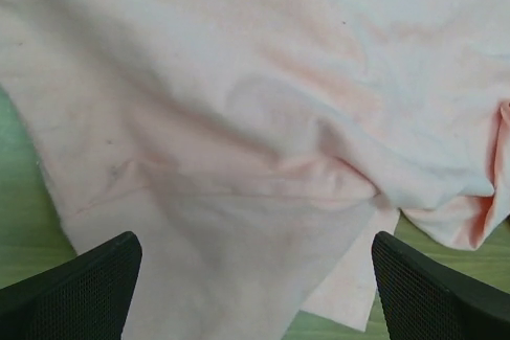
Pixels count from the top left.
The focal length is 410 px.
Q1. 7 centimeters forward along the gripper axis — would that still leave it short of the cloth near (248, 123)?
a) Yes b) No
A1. a

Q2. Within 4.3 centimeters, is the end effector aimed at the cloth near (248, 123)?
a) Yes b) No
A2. a

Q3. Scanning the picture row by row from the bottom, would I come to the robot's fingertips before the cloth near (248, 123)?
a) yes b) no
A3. a

